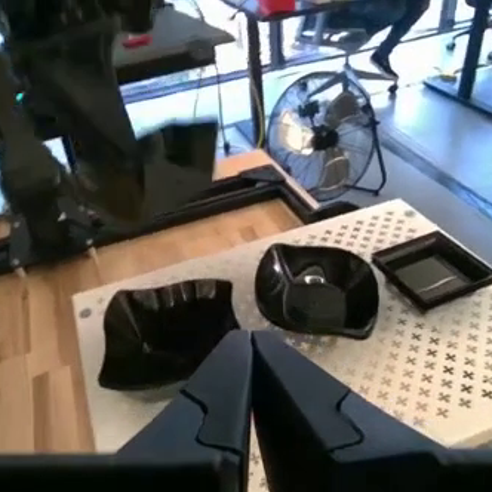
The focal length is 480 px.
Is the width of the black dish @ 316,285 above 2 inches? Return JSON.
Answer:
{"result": true}
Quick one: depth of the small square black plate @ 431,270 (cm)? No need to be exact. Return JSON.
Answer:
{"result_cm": 36}
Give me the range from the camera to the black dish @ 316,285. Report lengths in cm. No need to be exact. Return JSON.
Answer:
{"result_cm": 35}
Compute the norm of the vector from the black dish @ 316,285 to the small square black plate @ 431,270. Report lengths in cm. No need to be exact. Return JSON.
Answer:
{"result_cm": 9}
